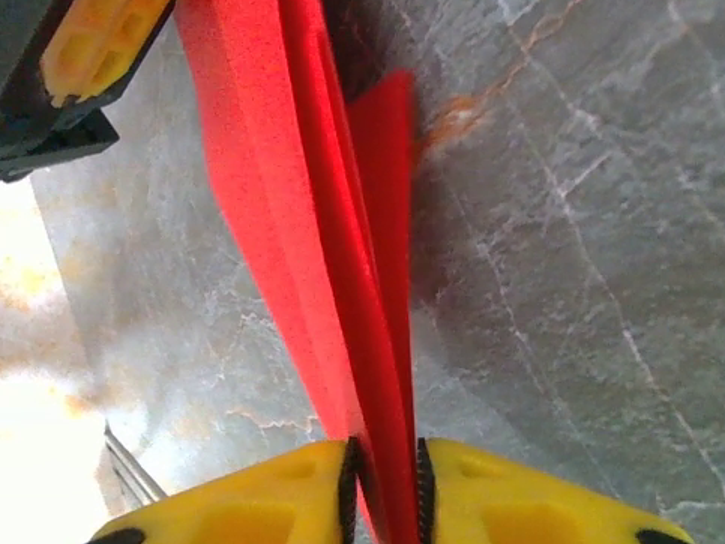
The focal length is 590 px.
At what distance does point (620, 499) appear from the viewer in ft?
0.285

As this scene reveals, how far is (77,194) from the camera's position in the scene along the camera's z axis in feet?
1.232

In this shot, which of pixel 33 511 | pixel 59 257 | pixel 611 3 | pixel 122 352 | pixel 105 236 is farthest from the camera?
pixel 33 511

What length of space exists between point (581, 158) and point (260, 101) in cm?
5.6

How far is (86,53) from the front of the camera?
128 millimetres

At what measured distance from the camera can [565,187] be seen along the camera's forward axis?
0.078 metres

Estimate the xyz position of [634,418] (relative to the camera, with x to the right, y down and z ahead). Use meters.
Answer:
(0.038, 0.020, 0.080)

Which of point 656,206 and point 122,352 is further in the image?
point 122,352

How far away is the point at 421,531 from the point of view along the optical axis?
0.087 metres

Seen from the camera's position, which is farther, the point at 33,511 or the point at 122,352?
the point at 33,511

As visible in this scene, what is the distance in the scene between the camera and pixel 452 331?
0.107 meters

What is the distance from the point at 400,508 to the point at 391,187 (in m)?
0.051

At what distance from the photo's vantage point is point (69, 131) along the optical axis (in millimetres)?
167

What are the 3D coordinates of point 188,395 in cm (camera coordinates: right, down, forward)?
(-8.3, 5.9, 28.7)

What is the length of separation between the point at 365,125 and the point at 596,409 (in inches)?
2.36

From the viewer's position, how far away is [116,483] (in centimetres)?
66.2

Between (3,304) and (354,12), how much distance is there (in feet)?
2.011

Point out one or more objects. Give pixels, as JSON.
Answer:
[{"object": "folded layers", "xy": [263, 161]}]
